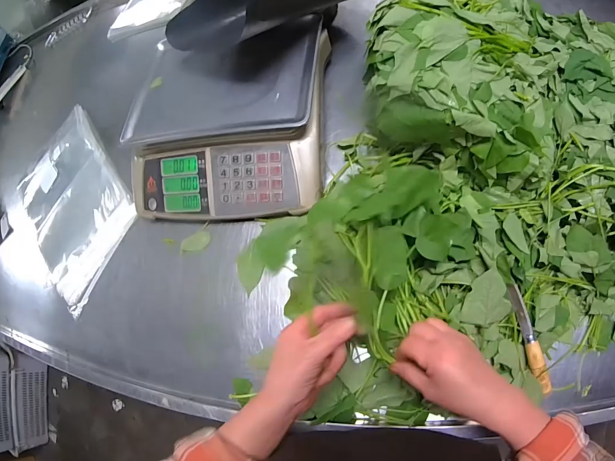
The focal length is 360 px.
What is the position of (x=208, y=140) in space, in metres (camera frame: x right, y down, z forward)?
(-0.154, -0.135, 0.525)

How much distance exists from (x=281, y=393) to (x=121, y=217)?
0.486 metres

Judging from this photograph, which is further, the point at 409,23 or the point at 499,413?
the point at 409,23

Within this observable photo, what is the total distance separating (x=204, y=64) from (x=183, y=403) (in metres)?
0.540

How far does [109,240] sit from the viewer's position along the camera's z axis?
2.008 ft

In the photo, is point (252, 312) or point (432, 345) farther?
point (252, 312)

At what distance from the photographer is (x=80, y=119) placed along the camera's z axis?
69.4cm

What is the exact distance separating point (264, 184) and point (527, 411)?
1.449 feet

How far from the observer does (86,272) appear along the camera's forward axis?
60.1 cm

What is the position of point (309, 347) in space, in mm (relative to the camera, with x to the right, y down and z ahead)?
(-1, 111, 331)

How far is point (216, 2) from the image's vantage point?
51.9 cm

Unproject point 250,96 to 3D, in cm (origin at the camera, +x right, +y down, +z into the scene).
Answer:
(-9.2, -20.1, 51.4)

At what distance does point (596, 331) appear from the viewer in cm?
39.1

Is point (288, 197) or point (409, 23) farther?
point (288, 197)

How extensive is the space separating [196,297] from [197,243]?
89 millimetres

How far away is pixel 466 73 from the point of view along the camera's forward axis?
398mm

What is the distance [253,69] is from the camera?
0.525 m

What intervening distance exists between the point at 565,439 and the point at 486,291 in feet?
0.716

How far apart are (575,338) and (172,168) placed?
69.5cm

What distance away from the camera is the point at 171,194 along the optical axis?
56.1cm

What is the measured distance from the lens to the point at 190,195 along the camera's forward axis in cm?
55.4
